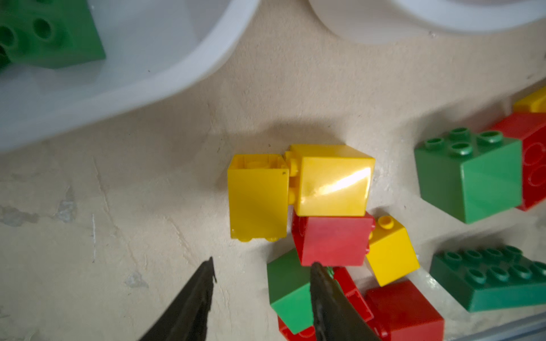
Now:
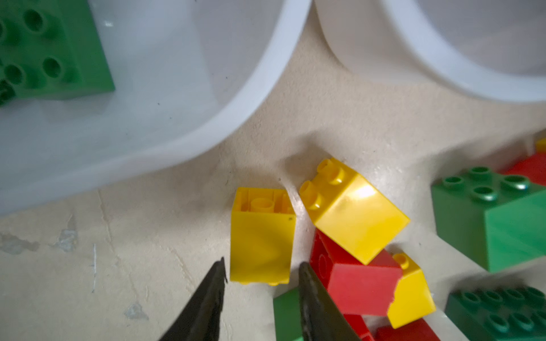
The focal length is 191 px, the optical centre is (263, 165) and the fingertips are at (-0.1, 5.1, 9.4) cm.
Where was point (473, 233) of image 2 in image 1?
[451, 189]
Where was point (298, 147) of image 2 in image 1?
[286, 113]
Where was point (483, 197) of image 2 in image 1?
[459, 152]
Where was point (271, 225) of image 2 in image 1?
[267, 181]
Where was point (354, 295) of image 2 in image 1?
[329, 247]
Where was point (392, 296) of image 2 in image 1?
[367, 247]
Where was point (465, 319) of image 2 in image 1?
[448, 277]
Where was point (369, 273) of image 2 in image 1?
[342, 225]
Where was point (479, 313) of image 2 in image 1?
[460, 269]
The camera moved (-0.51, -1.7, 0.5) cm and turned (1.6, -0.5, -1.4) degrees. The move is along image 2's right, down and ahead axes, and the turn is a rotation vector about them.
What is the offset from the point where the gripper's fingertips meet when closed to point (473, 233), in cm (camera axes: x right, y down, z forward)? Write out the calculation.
Same point in image 1: (451, 189)
Lens distortion: small, but non-square pixels can throw off triangulation
Depth ≈ 10.7 cm
Right of the camera ≈ 11.8 cm
Down from the camera ≈ 3.6 cm
Offset = (right, down, depth) − fingertips = (11.8, 3.6, 10.7) − (-0.1, 5.1, 9.4) = (11.9, -1.5, 1.3) cm
Between the fingers? no
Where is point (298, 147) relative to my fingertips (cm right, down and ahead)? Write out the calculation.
Same point in image 1: (286, 113)
Lens distortion: small, but non-square pixels can throw off triangulation
Depth ≈ 11.8 cm
Right of the camera = (x − centre x) × depth / focal length = (298 − 263) × 11.8 / 191 = 2.2 cm
Down from the camera = (y − centre y) × depth / focal length = (147 − 165) × 11.8 / 191 = -1.1 cm
Offset = (right, down, depth) − fingertips = (2.2, -1.1, 11.8) − (-0.1, 5.1, 9.4) = (2.3, -6.2, 2.4) cm
Between the fingers? no
